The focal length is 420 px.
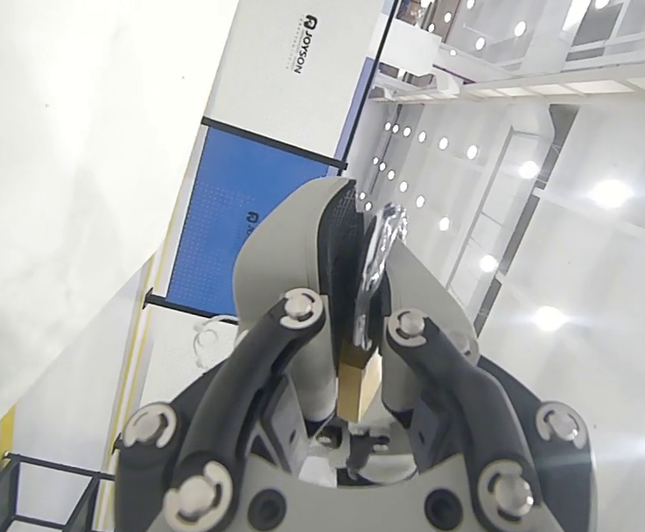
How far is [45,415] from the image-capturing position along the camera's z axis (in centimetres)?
249.3

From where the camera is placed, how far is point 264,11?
9.409 feet

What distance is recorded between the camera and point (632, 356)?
5.520 meters

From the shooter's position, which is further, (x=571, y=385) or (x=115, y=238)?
(x=571, y=385)

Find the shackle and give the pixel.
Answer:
(382, 244)

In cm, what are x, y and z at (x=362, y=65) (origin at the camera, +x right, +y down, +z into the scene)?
(29.2, -149.0, 295.1)

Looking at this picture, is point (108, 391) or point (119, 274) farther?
point (108, 391)

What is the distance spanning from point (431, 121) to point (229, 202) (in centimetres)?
812.6

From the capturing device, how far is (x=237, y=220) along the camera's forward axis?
348.9 centimetres

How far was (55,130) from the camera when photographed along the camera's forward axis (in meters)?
0.266

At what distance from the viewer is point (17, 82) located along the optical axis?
0.696ft

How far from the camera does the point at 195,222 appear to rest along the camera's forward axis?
139.12 inches

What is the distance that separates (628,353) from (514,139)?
4.374 meters

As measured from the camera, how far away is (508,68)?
7877 millimetres

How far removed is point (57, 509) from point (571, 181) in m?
7.613

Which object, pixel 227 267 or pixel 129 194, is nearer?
pixel 129 194

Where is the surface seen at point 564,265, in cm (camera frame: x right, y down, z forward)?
(406.6, 1.8, 664.1)

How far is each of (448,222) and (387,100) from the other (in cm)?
382.4
